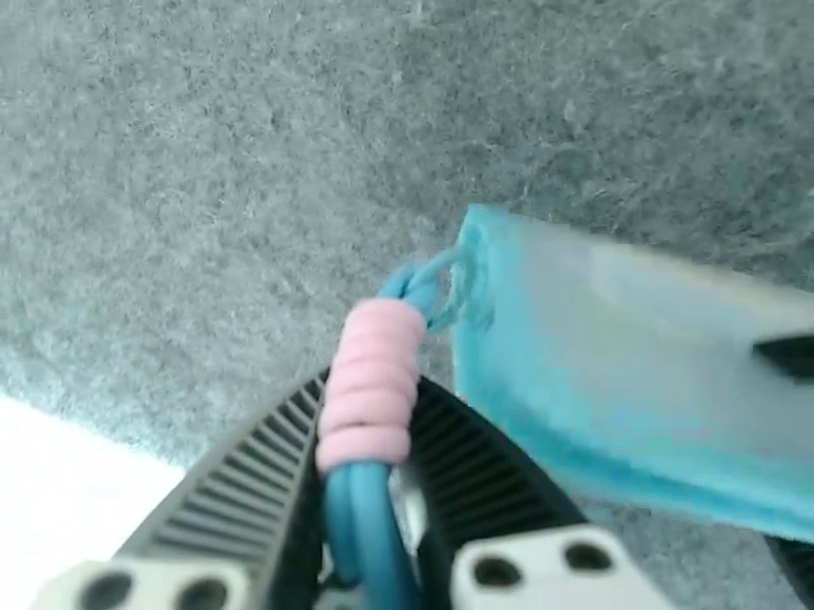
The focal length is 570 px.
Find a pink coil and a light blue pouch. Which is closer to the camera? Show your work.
Pink coil: at (372, 390), depth ≈ 10.4 cm
Light blue pouch: at (614, 331), depth ≈ 20.0 cm
Depths: 10.4 < 20.0
Answer: pink coil
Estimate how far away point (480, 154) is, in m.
0.239
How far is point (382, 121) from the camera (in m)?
0.242
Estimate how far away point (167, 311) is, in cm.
25.7
